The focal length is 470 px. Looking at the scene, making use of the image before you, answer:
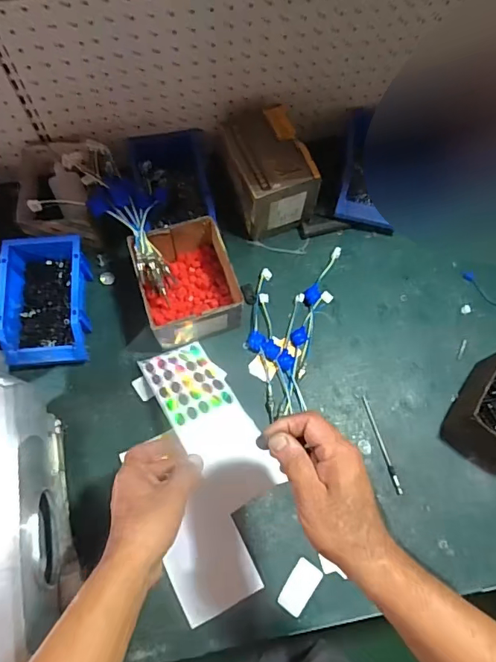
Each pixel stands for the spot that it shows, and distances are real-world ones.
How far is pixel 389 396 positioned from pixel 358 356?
0.249 ft

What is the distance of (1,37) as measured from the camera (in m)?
0.582

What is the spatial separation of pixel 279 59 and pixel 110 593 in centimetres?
68.5

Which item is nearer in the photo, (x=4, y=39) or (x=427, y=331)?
(x=4, y=39)

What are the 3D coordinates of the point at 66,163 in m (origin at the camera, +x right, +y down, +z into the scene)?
(-0.268, -0.247, 0.702)

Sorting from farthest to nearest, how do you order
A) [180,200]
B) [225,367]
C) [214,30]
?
[180,200]
[225,367]
[214,30]

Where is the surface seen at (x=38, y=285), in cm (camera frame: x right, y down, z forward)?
(-33.1, -7.1, 74.9)

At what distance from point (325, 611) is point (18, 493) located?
1.374ft

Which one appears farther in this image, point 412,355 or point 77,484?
point 412,355

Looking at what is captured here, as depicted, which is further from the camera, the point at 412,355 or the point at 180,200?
the point at 180,200

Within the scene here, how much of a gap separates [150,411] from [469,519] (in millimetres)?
480

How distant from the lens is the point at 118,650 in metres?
0.364

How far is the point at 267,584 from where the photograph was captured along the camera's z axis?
2.074ft

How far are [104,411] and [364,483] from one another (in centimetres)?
44.5

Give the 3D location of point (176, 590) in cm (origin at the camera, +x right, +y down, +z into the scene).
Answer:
(-9.3, 34.0, 62.2)

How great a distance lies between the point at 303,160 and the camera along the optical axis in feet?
2.292

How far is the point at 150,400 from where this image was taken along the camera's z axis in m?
0.708

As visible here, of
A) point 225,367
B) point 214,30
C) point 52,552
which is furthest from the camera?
point 225,367

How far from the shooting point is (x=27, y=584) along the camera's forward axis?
1.539ft

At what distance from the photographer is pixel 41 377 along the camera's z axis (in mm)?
723

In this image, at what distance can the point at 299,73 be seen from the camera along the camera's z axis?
705 millimetres

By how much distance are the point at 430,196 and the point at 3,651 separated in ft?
3.103

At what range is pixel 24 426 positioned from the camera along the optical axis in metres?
0.526
